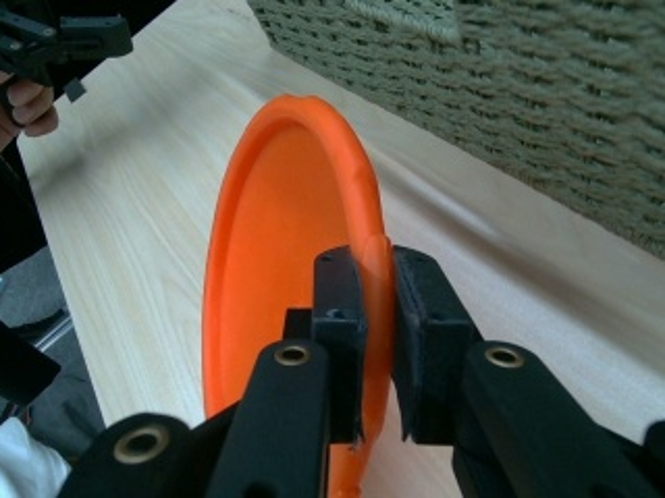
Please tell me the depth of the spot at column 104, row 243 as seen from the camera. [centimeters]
33.9 centimeters
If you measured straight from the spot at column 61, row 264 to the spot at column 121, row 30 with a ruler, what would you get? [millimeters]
181 millimeters
